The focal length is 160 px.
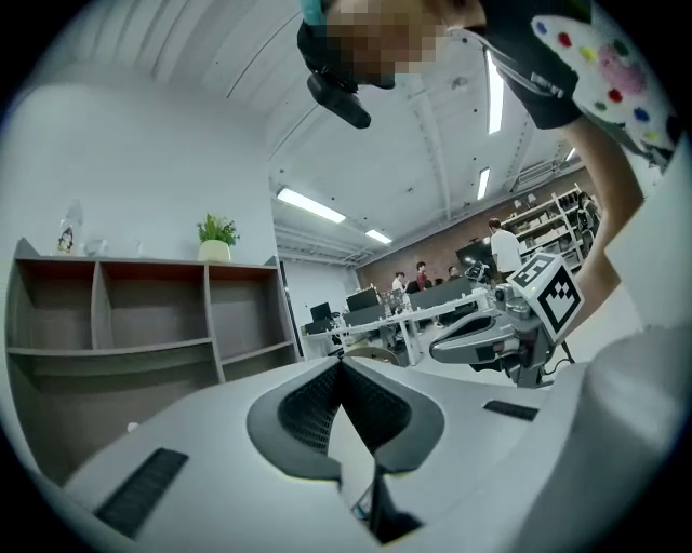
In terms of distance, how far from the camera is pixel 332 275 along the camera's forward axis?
463.5 centimetres

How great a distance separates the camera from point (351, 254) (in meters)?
4.522

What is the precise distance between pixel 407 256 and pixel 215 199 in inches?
185.84

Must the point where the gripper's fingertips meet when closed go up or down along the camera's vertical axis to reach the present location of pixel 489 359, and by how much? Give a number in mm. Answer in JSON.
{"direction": "down", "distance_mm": 29}

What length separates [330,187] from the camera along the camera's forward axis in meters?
2.355

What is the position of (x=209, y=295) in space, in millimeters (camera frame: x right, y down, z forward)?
(-381, 41, 376)

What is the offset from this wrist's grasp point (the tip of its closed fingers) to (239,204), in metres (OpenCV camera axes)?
(-0.519, -0.419, 0.551)

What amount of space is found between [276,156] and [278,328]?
200.2cm

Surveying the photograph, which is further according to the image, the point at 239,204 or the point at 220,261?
the point at 239,204

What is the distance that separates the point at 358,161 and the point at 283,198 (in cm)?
118.4

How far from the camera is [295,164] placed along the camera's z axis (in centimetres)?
178.0

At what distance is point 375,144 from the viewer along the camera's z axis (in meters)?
1.755

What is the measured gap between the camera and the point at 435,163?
2231mm

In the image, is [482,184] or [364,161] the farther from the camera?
[482,184]

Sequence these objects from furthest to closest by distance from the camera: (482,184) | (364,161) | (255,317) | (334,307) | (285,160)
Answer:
(334,307)
(482,184)
(364,161)
(285,160)
(255,317)

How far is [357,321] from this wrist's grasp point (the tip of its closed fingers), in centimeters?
257.6

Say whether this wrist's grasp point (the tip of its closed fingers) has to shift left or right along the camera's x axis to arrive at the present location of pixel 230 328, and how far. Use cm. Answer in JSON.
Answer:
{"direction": "left", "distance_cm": 41.2}

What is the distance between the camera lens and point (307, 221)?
292.9cm

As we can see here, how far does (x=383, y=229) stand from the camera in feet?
13.617

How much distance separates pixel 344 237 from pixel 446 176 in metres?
2.495

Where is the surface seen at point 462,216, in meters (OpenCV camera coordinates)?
(3.368, -1.877, 4.006)

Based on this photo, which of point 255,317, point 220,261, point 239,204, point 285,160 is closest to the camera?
point 220,261

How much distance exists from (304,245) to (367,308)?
214.1 centimetres

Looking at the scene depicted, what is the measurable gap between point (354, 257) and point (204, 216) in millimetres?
4409

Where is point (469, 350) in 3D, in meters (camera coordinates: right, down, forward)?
(0.132, 0.075, 0.143)

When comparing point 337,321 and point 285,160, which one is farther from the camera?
point 337,321

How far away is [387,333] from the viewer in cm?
268.8
